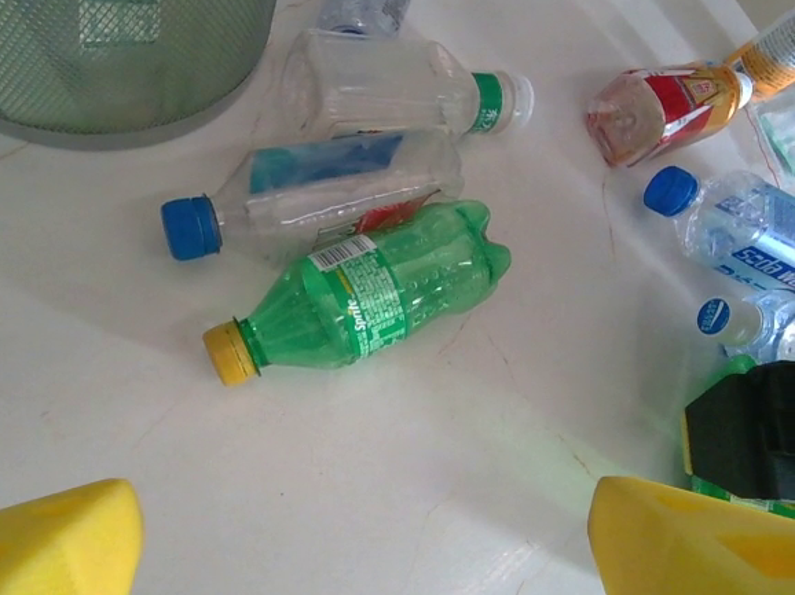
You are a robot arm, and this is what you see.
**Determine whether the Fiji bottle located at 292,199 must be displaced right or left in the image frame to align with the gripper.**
right

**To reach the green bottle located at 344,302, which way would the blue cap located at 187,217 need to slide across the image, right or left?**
right

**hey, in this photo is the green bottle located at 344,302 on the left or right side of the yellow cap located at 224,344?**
right

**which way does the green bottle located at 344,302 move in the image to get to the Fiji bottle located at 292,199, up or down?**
up

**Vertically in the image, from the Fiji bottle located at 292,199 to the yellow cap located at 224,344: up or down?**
down

